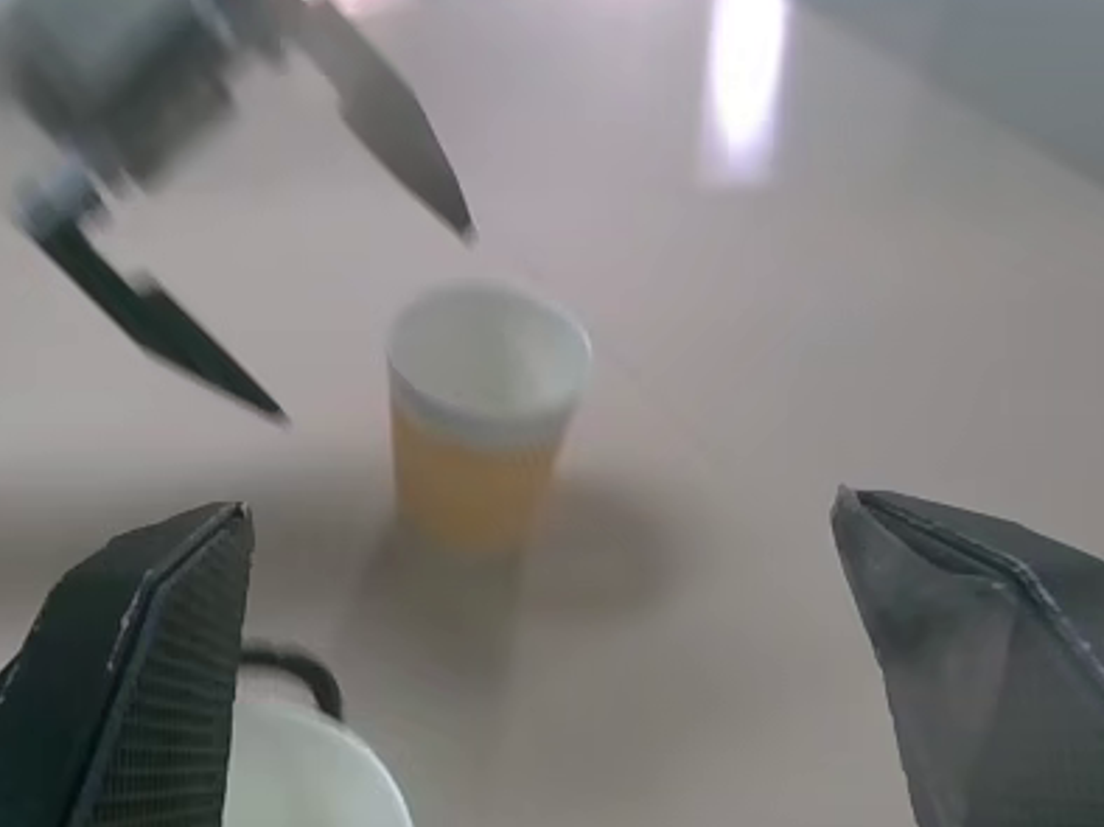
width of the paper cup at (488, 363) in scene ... 0.059 m.
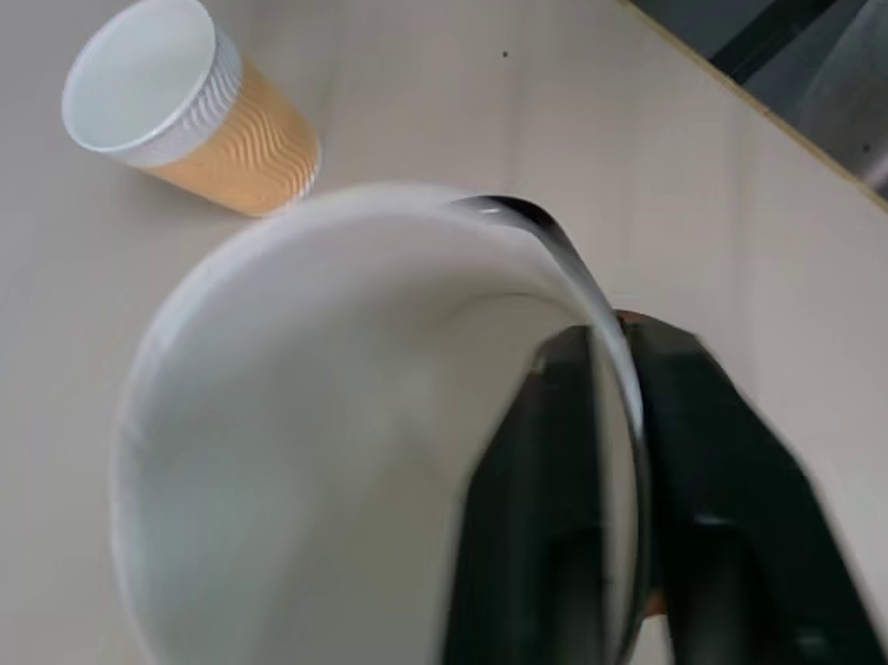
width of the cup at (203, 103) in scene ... 0.064 m.
